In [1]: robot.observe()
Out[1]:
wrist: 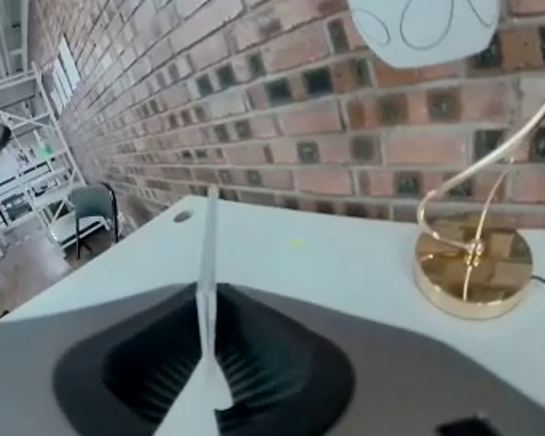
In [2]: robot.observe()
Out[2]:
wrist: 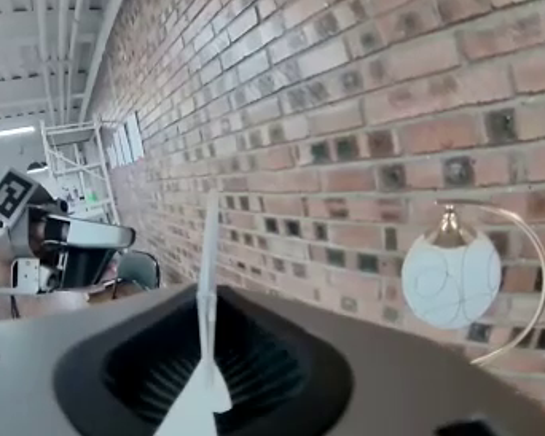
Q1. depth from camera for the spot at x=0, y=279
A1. About 182mm from the camera.

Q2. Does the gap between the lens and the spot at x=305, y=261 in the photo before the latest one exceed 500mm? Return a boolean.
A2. false

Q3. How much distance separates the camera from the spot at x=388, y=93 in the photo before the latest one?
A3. Looks like 316mm.

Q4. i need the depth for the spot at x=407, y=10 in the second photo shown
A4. Close to 291mm.

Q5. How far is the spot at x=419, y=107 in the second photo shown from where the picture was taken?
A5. Its depth is about 356mm.

